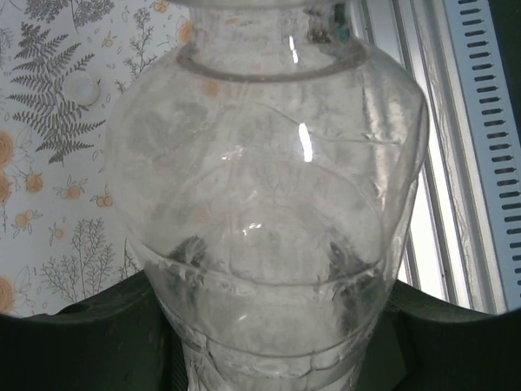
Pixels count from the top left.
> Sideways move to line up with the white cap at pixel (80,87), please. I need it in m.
0.190 meters left
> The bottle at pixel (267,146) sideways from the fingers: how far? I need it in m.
0.001 meters right
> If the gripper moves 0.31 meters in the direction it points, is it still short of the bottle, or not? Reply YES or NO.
NO
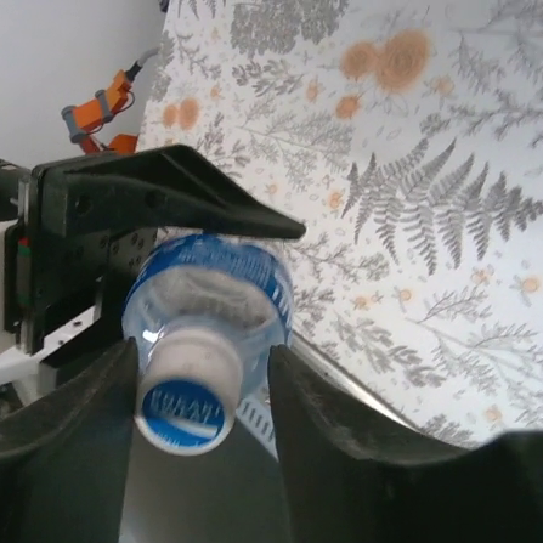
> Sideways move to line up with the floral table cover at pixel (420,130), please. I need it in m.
0.166 meters right
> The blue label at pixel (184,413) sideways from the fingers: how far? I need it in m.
0.005 meters left
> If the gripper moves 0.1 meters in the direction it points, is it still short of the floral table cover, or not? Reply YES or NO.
YES
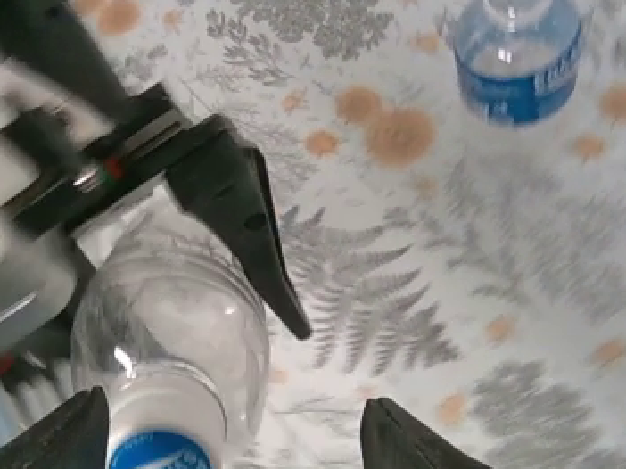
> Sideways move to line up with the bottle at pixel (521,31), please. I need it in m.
0.137 meters right
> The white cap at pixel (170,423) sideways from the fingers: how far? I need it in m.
0.015 meters left
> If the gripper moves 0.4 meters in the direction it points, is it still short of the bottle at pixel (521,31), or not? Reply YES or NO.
NO
